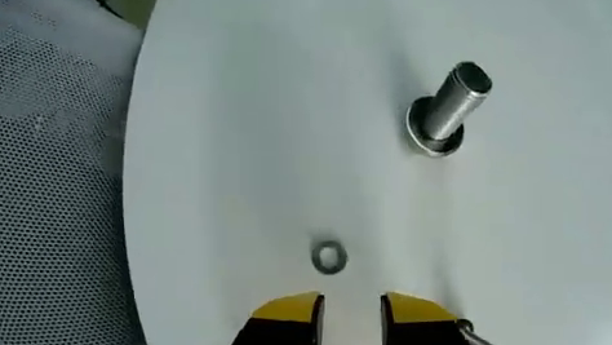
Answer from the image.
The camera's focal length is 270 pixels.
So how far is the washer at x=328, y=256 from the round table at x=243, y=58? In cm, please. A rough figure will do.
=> 14 cm
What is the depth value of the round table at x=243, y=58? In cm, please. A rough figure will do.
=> 17 cm
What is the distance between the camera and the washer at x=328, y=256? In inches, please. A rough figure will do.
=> 6 in
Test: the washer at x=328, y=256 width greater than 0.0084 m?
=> Yep
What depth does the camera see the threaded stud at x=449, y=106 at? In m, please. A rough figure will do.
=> 0.11 m
